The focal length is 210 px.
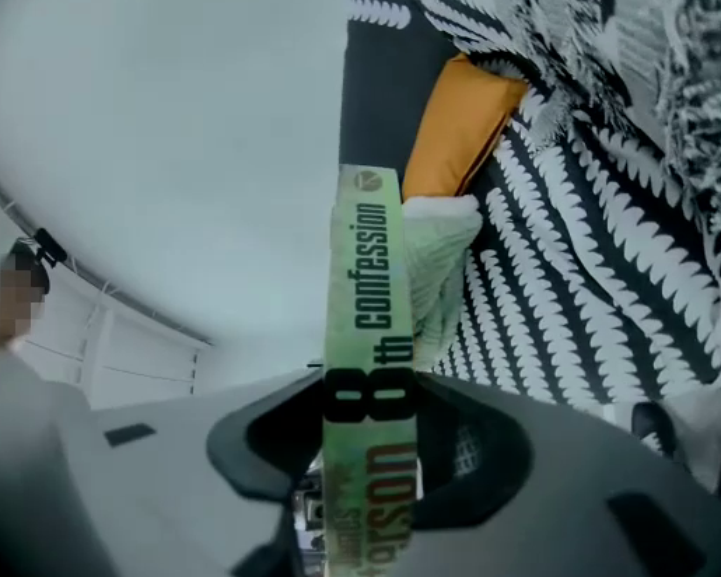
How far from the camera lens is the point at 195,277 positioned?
119.9 cm

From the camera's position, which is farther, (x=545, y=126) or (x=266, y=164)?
(x=266, y=164)

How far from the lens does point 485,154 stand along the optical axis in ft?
0.896

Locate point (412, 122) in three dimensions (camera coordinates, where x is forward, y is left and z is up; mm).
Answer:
(357, -105, 345)

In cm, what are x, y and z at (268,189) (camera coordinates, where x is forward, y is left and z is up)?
(65.7, 32.3, 33.4)

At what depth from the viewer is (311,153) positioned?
54.3 centimetres

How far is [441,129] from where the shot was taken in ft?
0.962

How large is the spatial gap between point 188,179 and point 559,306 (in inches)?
39.59

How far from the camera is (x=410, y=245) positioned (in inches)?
14.58

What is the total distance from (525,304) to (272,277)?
1.246m

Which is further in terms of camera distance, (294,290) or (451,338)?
(294,290)

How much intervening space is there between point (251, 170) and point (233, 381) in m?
3.072

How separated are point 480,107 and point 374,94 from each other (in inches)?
9.33

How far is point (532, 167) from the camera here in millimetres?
206

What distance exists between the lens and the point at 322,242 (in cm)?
94.5

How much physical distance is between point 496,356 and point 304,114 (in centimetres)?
69.1

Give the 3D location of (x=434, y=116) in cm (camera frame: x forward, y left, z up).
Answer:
(29.8, -13.1, 30.9)

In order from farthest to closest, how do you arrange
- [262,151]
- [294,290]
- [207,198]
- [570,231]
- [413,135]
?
1. [294,290]
2. [207,198]
3. [262,151]
4. [413,135]
5. [570,231]

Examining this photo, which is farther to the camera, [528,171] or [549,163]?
[528,171]

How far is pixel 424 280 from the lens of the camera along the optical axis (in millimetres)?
368

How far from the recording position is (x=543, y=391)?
22.6 centimetres

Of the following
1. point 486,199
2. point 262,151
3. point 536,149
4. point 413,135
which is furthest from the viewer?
point 262,151

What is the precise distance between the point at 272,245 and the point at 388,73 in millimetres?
841
